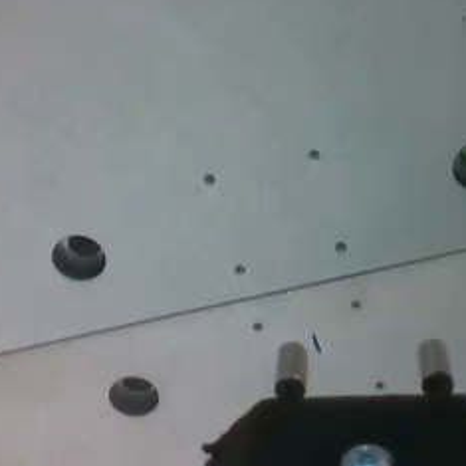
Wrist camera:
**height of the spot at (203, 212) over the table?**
It's 0.0 cm up.

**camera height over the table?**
The camera is at 35.7 cm.

